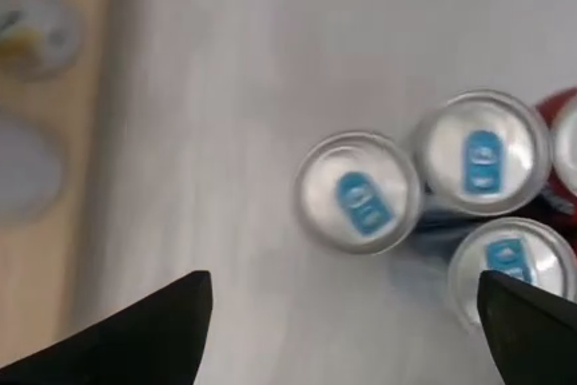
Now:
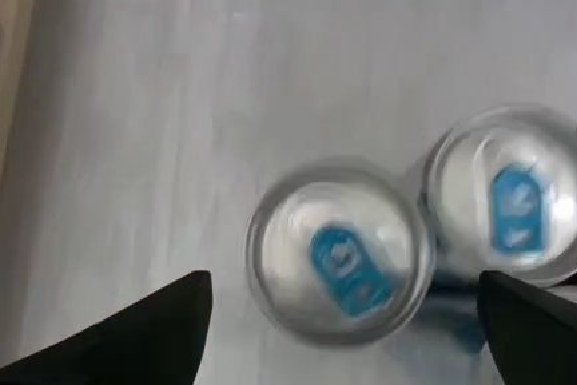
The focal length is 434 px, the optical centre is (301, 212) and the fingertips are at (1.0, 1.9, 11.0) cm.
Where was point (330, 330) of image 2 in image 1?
[348, 243]
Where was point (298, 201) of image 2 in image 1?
[326, 159]
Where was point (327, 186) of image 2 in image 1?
[347, 149]
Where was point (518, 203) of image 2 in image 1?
[484, 159]
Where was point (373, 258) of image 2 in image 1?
[380, 197]
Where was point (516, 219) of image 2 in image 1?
[481, 170]
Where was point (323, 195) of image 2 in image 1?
[344, 155]
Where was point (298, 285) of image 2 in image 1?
[326, 213]
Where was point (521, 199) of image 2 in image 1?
[486, 156]
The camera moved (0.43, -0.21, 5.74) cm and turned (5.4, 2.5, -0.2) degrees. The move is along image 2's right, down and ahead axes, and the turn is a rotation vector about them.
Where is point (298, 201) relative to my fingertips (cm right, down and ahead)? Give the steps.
In image 1: (326, 159)
Lens distortion: small
With the camera's turn undone = (326, 159) rotated by (-5.4, -2.5, 0.2) degrees = (307, 200)
Shift in x = 307 - 298 = 9 px, too small to triangulate
Depth: about 12.7 cm
Right of the camera = (x - centre x) * depth / focal length = (298 - 301) * 12.7 / 434 = -0.1 cm
Down from the camera = (y - centre y) * depth / focal length = (201 - 212) * 12.7 / 434 = -0.3 cm
Offset = (right, down, depth) - fingertips = (-0.1, -0.3, 12.7) - (1.0, 1.9, 11.0) = (-1.1, -2.2, 1.7) cm
Is that point where the fingertips would close? no
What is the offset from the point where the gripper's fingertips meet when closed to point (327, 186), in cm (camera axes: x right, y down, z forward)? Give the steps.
In image 1: (347, 149)
Lens distortion: small
With the camera's turn undone = (347, 149) rotated by (-5.4, -2.5, 0.2) degrees = (328, 191)
Shift in y = 191 - 186 = 5 px, too small to triangulate
Depth: about 12.8 cm
Right of the camera = (x - centre x) * depth / focal length = (327 - 301) * 12.8 / 434 = 0.8 cm
Down from the camera = (y - centre y) * depth / focal length = (186 - 212) * 12.8 / 434 = -0.8 cm
Offset = (right, down, depth) - fingertips = (0.8, -0.8, 12.8) - (1.0, 1.9, 11.0) = (-0.2, -2.7, 1.8) cm
Is that point where the fingertips would close? no
